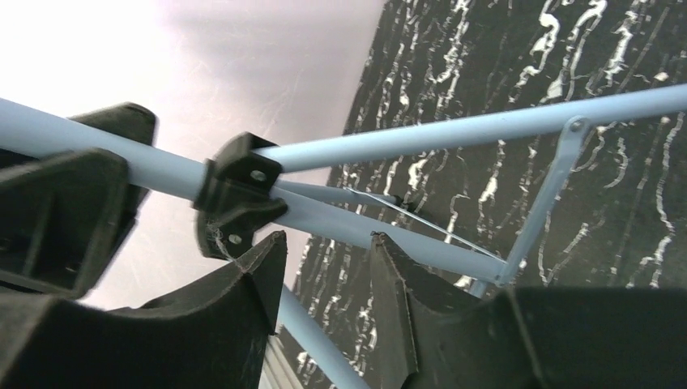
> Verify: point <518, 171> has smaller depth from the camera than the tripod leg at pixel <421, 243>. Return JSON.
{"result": false}
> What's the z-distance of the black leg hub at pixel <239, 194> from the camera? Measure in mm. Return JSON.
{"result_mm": 158}
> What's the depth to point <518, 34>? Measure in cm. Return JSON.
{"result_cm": 38.5}
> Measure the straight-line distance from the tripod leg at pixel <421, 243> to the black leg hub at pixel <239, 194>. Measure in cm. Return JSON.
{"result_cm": 12.1}
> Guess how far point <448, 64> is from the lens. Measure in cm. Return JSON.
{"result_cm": 47.5}
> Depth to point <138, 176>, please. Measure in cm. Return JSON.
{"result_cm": 15.1}
